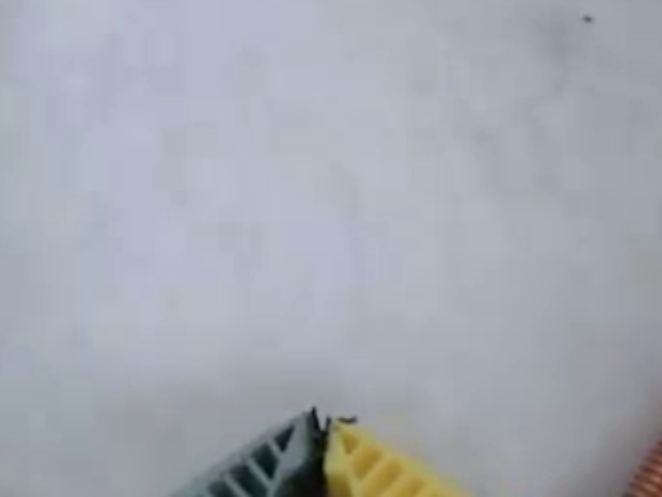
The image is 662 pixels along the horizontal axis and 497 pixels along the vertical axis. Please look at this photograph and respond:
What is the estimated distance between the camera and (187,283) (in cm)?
16.9

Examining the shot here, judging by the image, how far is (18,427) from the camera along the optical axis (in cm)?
17.0

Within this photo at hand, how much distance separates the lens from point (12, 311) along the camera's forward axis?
171 mm

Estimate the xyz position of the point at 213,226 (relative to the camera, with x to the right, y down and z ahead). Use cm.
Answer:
(-2.2, -0.4, 16.9)

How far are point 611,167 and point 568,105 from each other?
1.4 centimetres

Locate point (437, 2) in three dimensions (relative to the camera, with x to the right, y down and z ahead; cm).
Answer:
(2.0, -4.6, 16.7)

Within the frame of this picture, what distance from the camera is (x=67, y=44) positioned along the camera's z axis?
0.586ft

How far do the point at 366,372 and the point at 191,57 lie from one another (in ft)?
0.226

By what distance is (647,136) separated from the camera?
158mm

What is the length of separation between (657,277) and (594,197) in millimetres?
18

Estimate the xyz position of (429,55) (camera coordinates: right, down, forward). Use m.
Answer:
(0.018, -0.036, 0.166)

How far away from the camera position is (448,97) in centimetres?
16.4

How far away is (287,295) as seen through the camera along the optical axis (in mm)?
165

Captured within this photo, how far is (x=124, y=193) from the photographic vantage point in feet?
0.564

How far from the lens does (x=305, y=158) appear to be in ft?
0.549

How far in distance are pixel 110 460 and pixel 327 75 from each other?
0.268 feet

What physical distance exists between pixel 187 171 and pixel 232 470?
0.070 meters

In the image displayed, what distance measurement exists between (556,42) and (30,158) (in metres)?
0.102
